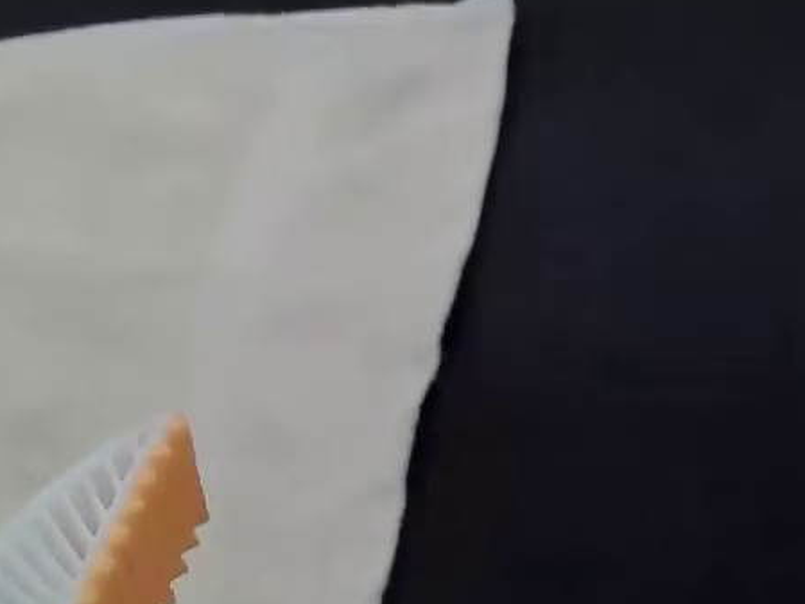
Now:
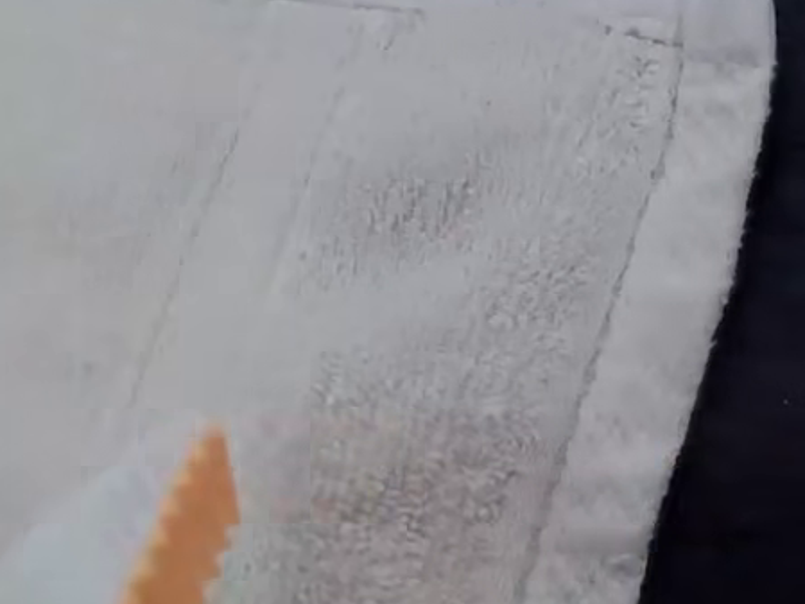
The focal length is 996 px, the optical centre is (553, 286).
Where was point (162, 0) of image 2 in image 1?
[201, 47]
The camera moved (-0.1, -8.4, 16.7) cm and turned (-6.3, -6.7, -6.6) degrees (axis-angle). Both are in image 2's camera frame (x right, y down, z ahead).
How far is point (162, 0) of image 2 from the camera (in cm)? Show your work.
Match in image 1: (201, 47)
Lens distortion: too large to triangulate
Depth by eye ≈ 17.9 cm
